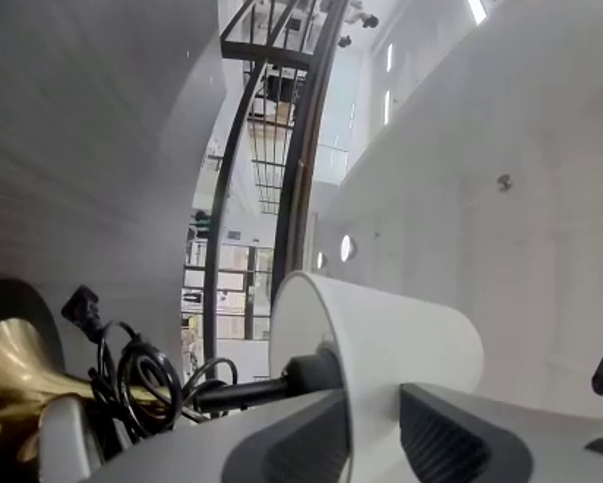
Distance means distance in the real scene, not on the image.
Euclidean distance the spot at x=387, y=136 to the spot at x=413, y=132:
0.4 m.
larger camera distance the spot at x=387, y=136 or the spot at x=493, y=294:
The spot at x=387, y=136.
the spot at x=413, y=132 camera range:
2.8 m.
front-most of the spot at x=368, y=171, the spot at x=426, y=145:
The spot at x=426, y=145.
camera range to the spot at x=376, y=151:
3.5 m.
